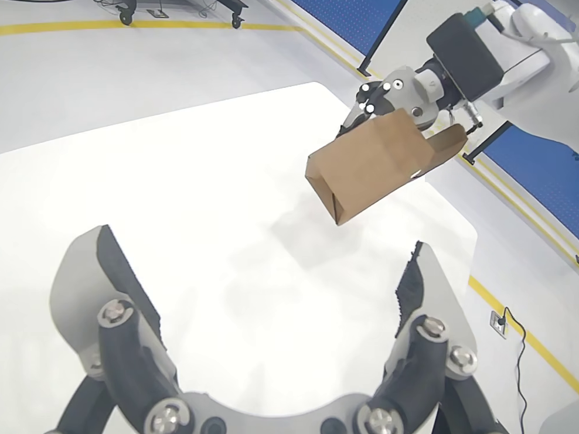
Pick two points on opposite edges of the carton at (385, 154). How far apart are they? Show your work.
Physical span ≈ 8.0 cm
Edge pixels: (365, 120), (404, 185)
Span in pixels = sqrt((404 - 365)^2 + (185 - 120)^2) = 76 px
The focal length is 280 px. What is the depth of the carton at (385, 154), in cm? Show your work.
Distance = focal length * physical span / span in pixels = 280 * 8.0 / 76 = 29.5 cm
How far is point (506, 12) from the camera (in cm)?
30.1
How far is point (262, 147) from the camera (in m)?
0.50
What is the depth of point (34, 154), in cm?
30.9
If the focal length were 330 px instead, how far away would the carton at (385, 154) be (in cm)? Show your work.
Distance = focal length * physical span / span in pixels = 330 * 8.0 / 76 = 34.7 cm
